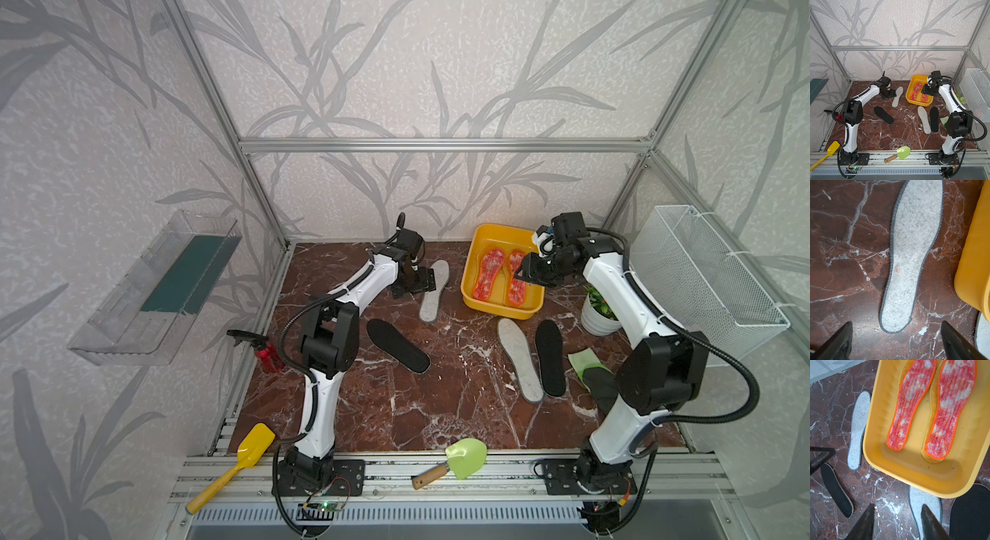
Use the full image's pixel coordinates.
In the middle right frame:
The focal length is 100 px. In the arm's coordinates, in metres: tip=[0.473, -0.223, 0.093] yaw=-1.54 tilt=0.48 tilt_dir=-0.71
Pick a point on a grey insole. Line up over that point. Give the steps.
Grey insole: pixel (913, 250)
Going straight down, the gripper lands at: (883, 298)
Gap right in the image ~ 0.050 m
Gap up in the image ~ 0.070 m
Image right, in the arm's axes = (cos(yaw), sin(yaw)) = (cos(-1.54), sin(-1.54)) = (0.031, -1.000)
Image up, in the arm's axes = (-sin(yaw), cos(yaw)) = (1.000, 0.031)
Move = gap right * image right + gap up * image up = 0.050 * (0.031, -1.000) + 0.070 * (1.000, 0.031) = (0.072, -0.048) m
New position = tip + move = (0.473, -0.223) + (0.072, -0.048) = (0.545, -0.271) m
Distance to move = sqrt(0.072**2 + (-0.048)**2) = 0.087 m
Already lined up (within 0.02 m)? 0.087 >= 0.02, so no
